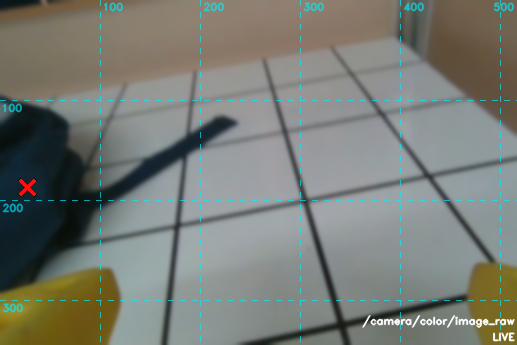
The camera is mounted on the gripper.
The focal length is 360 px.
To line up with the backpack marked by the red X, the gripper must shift left.
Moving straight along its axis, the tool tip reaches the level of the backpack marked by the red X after 4.9 inches.
